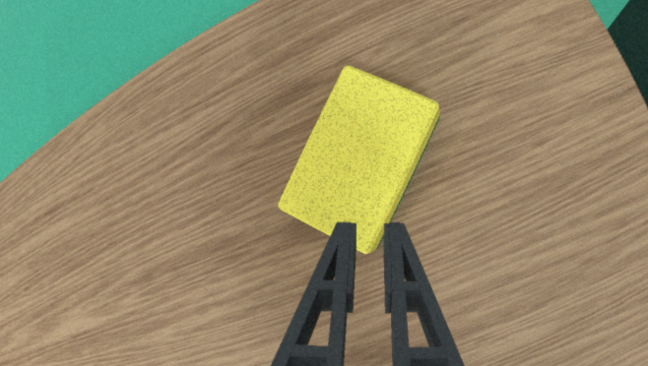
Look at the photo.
Question: Estimate the real-world distance between the sponge at column 360, row 156 and the spot at pixel column 306, row 164.
Answer: roughly 3.3 cm

Question: For the log: distance between the spot at pixel column 515, row 226 and the spot at pixel column 256, row 102?
Answer: roughly 19.5 cm

Question: How much more distant from the viewpoint is the spot at pixel column 626, row 57 than the sponge at column 360, row 156?
Answer: roughly 43.4 cm

Question: Estimate how far from the lens the spot at pixel column 359, row 307 is.
Answer: roughly 26.8 cm

Question: Would you say the spot at pixel column 127, row 201 is behind the spot at pixel column 306, row 164, depth-wise, from the camera's view?
Answer: yes

Question: farther from camera: the spot at pixel column 515, row 226 or the spot at pixel column 256, row 102?
Answer: the spot at pixel column 256, row 102

